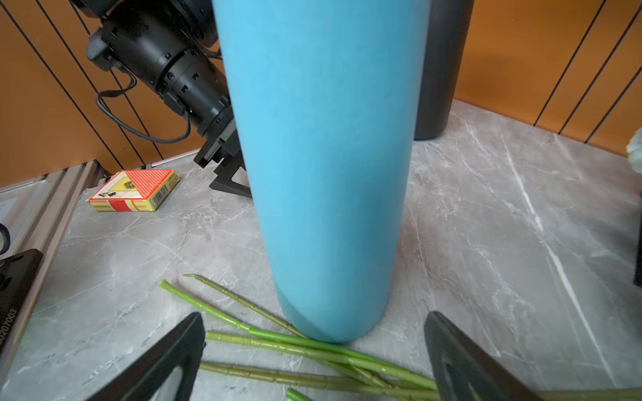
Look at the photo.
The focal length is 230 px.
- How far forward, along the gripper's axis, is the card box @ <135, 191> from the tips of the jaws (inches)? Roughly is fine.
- approximately 9 inches
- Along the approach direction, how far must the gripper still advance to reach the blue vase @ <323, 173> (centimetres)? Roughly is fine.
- approximately 2 centimetres
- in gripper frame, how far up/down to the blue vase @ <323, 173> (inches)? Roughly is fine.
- 2 inches up
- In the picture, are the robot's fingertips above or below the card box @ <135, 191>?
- below
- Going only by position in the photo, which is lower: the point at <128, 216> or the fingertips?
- the fingertips
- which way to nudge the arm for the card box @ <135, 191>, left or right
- left
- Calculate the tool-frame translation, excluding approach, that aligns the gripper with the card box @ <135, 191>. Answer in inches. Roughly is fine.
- 10 inches left, 2 inches down
